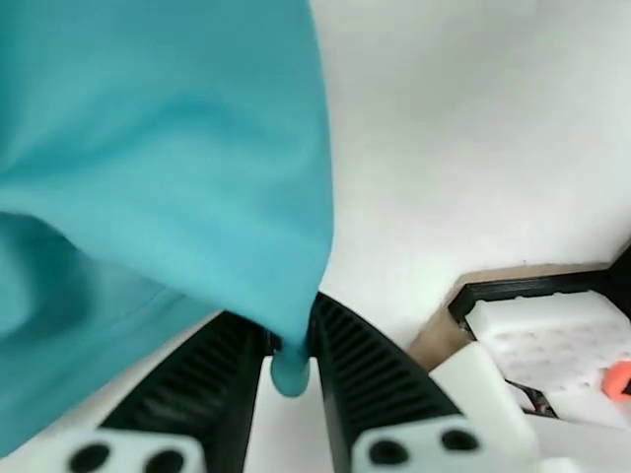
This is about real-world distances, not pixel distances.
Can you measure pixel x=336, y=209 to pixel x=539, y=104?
About 76 mm.
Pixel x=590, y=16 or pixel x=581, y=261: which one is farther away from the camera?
Pixel x=581, y=261.
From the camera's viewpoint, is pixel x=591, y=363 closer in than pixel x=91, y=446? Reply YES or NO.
NO.
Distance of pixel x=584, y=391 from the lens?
About 189 mm.
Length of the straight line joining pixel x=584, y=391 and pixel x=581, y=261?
About 57 mm.
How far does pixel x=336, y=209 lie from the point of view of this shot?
About 164 mm.
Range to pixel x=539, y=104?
About 148 mm.
